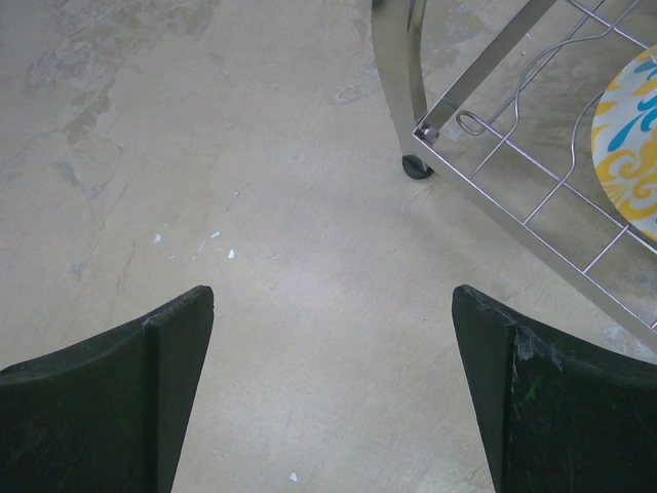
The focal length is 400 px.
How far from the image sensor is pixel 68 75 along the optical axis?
0.389m

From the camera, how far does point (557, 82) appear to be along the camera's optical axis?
0.263 m

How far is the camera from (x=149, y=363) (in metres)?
0.098

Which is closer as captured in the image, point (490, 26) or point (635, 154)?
point (635, 154)

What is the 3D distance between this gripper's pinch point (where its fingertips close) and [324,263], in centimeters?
13.9

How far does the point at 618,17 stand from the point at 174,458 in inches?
13.51

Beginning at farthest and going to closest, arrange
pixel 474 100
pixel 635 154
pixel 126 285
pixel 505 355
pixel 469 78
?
pixel 126 285
pixel 474 100
pixel 469 78
pixel 635 154
pixel 505 355

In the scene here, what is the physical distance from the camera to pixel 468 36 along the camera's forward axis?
0.929 ft

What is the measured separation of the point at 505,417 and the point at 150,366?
91 millimetres

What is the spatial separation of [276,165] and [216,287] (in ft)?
0.342

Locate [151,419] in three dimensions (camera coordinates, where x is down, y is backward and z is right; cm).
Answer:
(4.2, -9.9, -4.6)

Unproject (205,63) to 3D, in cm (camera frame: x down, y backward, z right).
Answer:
(-16.3, -34.4, -11.2)

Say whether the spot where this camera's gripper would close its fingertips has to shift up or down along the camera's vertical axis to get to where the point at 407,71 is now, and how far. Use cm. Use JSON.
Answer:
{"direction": "up", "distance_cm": 9.0}

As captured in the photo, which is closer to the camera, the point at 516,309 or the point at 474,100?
the point at 516,309

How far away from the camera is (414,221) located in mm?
275

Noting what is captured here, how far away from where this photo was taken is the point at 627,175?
18.6 cm

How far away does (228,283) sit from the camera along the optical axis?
0.307 meters

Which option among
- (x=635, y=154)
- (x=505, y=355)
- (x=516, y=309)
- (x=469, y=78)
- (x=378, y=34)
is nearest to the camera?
(x=505, y=355)

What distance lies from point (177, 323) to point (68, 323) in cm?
29.7

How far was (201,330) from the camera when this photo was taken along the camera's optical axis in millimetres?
136

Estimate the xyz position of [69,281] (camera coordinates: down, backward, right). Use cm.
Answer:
(2.6, -35.1, -23.4)

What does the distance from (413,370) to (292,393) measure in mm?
86

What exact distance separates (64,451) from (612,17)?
1.150ft

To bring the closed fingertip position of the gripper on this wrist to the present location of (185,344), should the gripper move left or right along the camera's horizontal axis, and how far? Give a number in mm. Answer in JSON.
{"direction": "left", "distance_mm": 44}

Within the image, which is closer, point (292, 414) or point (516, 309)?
point (516, 309)

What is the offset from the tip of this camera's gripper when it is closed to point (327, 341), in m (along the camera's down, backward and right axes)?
(0.046, -0.130, -0.004)

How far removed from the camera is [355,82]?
0.993ft
